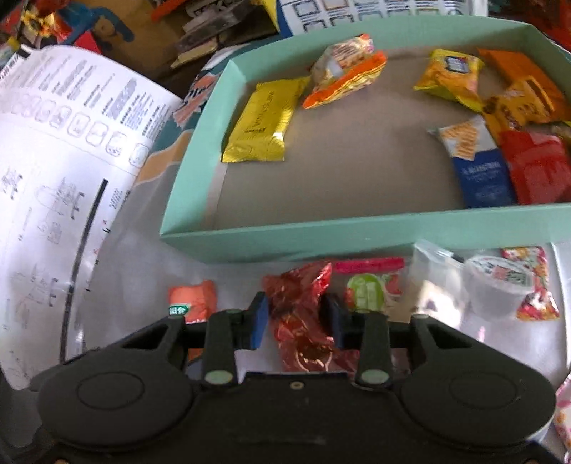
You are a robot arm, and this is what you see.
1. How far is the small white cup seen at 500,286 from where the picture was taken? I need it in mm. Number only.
116
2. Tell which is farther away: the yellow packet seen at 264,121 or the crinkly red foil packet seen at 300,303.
yellow packet
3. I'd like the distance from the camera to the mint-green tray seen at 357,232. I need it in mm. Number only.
136
